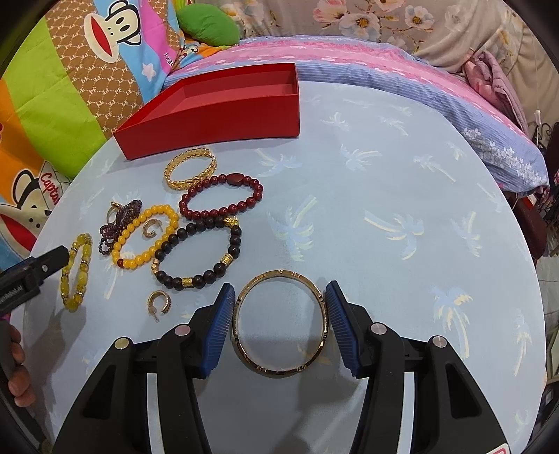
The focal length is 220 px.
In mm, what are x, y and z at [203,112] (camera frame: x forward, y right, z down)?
(191, -81, -129)

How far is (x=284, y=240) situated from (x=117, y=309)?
5.49 inches

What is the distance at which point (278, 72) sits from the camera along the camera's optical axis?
13.15 inches

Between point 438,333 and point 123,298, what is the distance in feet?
0.729

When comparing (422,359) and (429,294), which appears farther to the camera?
(429,294)

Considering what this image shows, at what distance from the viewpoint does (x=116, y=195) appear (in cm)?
19.7

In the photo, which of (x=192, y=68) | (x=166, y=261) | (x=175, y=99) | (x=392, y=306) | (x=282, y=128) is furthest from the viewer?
(x=192, y=68)

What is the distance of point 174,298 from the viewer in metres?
0.128

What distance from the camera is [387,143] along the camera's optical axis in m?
0.214

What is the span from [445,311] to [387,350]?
0.286 ft

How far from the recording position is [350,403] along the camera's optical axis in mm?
87

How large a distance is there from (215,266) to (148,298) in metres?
0.058

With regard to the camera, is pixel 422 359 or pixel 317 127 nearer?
pixel 422 359

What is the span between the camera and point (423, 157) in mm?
198

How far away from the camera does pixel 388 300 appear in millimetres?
118

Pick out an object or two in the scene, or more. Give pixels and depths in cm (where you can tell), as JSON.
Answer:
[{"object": "round table", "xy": [402, 196], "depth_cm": 16.5}, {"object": "thin gold bangle", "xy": [280, 368]}, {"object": "gold woven cuff", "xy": [190, 169], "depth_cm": 20.3}, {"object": "red bead bracelet", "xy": [220, 201]}, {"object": "black bead bracelet", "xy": [199, 255]}, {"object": "empty red box", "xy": [217, 119], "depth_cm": 20.0}]

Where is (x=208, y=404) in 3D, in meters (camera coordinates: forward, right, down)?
(0.089, -0.041, 0.096)

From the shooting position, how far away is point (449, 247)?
0.133 metres
